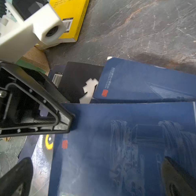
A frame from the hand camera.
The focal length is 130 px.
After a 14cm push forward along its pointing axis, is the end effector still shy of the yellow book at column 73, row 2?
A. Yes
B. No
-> A.
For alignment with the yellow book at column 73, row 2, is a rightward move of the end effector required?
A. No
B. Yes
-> A.
